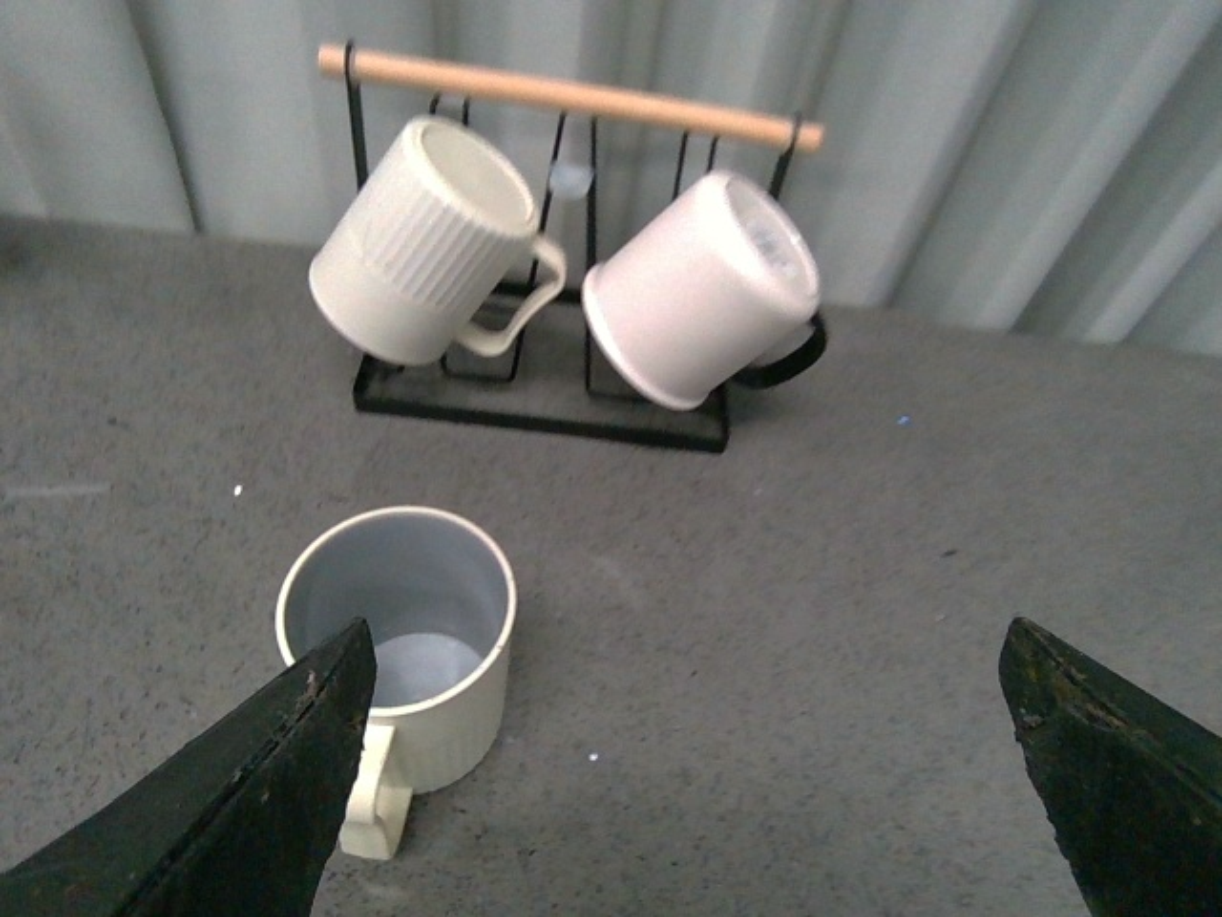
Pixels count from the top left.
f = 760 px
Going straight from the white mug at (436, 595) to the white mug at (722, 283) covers 0.19m.
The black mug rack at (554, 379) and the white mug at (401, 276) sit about 0.15m from each other.
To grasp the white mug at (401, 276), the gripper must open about 0.10m.
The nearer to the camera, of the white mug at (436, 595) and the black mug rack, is the white mug.
